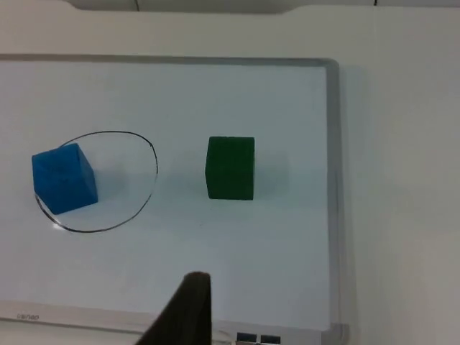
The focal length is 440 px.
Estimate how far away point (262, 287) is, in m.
0.410
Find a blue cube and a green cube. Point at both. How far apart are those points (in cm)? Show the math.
Blue cube: pixel (64, 178), depth ≈ 44.1 cm
Green cube: pixel (231, 167), depth ≈ 43.1 cm
Difference across the image ≈ 16.8 cm
Depth difference = 44.1 − 43.1 = 1.0 cm
Distance = √(difference across the image² + depth difference²) = √(16.8² + 1.0²) = 16.8 cm
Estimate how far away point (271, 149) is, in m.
0.509
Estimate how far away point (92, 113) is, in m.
0.571
